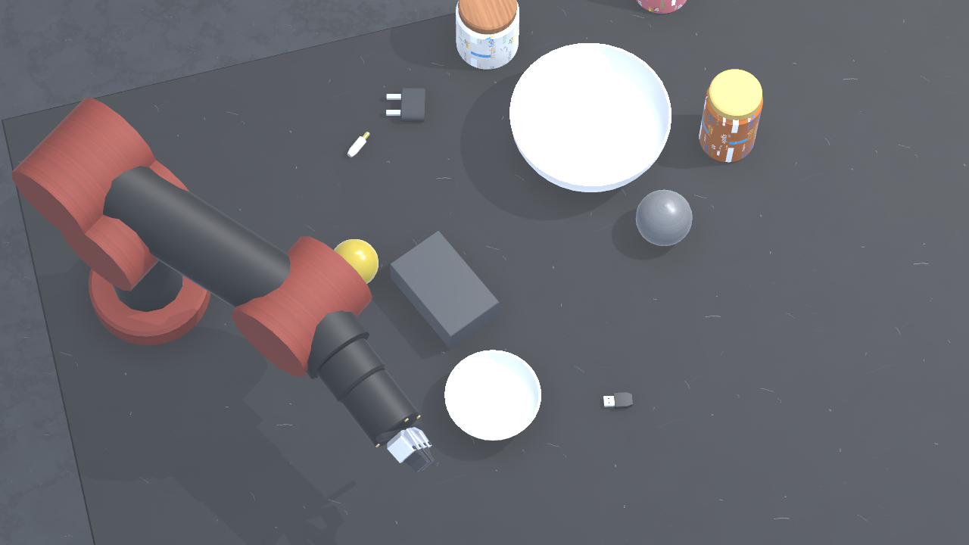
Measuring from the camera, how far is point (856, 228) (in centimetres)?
293.2

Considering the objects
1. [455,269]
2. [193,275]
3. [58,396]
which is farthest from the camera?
[58,396]

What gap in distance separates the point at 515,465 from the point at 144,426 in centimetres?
42.9

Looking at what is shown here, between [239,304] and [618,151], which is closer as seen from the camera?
[239,304]

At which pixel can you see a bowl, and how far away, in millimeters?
[493, 395], 2838 millimeters

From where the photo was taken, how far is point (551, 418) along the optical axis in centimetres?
283.1

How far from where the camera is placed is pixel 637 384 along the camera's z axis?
9.347ft

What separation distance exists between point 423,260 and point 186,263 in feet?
1.051

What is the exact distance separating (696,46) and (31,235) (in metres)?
0.842

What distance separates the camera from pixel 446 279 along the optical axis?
2859 millimetres

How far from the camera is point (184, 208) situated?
2.667 meters

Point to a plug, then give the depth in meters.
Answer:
(357,144), 2.965 meters

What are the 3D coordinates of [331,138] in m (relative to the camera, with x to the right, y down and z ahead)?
(-0.186, -0.162, 2.980)

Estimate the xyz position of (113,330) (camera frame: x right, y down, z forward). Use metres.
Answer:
(-0.432, 0.067, 2.854)

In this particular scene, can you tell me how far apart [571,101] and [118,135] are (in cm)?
60.9

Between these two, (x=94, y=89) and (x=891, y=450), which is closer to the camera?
(x=891, y=450)

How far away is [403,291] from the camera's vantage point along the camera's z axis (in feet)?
9.471

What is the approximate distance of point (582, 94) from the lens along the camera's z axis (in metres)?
2.992

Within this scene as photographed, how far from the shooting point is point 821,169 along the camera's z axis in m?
2.965
